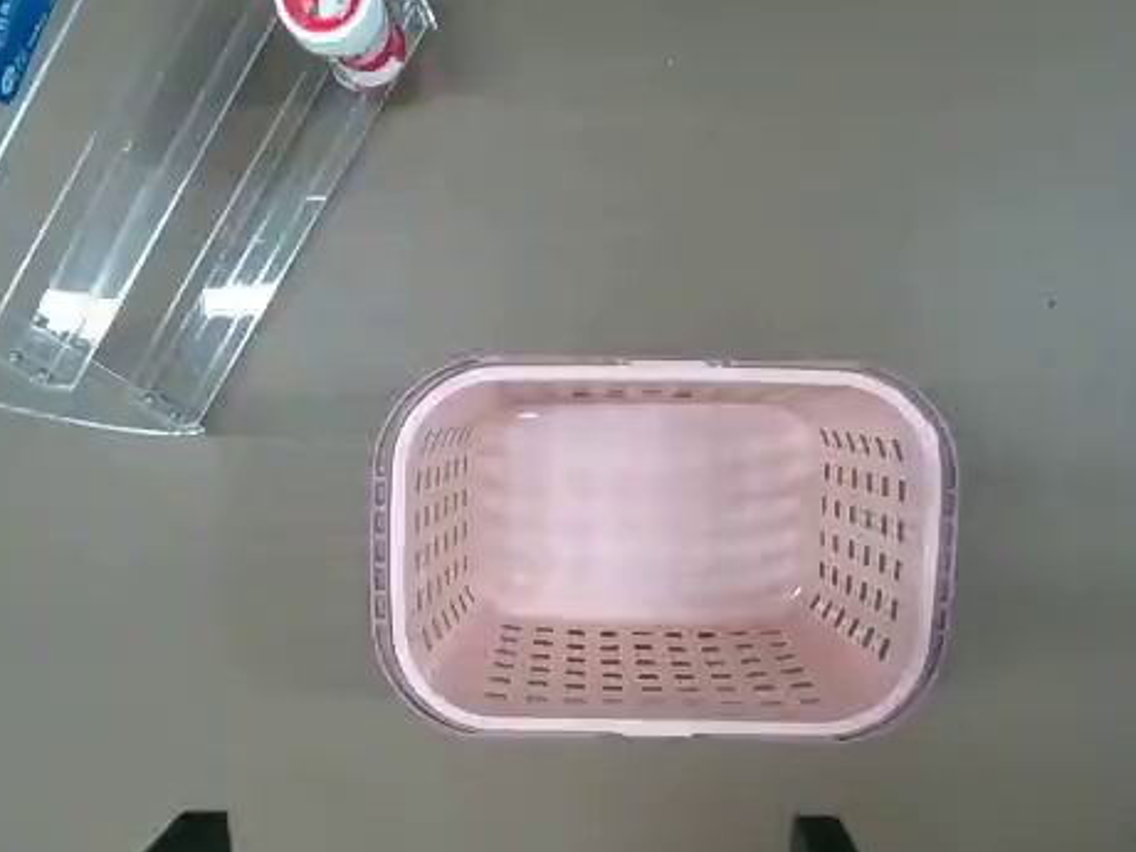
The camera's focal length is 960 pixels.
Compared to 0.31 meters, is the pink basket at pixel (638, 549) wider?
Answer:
No
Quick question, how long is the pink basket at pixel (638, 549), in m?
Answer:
0.299
